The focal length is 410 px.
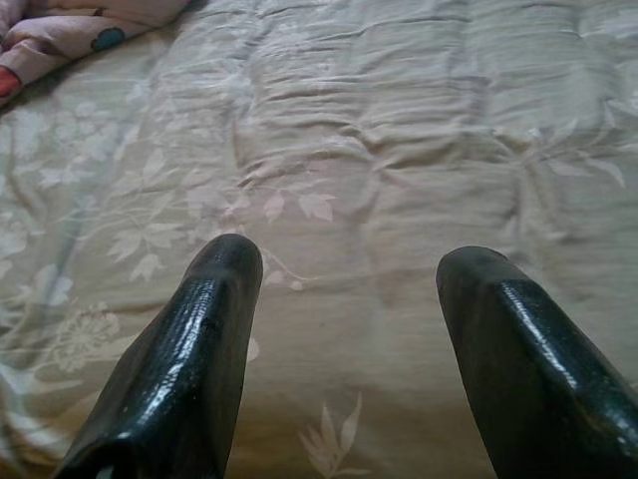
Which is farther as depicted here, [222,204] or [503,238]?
[222,204]

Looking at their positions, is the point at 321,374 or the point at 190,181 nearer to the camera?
the point at 321,374

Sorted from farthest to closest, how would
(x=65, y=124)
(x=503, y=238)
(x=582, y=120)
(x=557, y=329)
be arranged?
(x=65, y=124)
(x=582, y=120)
(x=503, y=238)
(x=557, y=329)

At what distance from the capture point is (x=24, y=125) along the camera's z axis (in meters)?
0.401

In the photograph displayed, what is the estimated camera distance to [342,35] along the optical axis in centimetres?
41.0

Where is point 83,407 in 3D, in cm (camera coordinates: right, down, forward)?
(-14.6, 10.5, 24.8)

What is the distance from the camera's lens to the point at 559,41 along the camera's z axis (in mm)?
362

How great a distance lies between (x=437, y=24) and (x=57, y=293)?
0.413 metres

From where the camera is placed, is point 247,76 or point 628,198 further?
point 247,76

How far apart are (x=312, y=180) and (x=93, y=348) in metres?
0.190

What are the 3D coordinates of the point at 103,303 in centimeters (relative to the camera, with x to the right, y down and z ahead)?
(-14.9, 4.6, 27.9)

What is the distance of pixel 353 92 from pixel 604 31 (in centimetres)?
23.7

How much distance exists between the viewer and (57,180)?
351 millimetres

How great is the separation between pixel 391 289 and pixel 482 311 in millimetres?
178

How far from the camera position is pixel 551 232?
257 mm

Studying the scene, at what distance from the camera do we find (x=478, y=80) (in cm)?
34.6

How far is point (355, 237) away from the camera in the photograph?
27.5cm

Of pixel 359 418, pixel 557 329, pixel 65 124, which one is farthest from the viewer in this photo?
pixel 65 124

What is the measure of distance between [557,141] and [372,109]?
0.145 metres

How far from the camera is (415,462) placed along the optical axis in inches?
8.81

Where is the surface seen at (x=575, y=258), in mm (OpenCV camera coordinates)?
(159, 13, 245)

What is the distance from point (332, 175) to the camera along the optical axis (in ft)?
1.008

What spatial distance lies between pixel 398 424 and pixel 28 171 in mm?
376
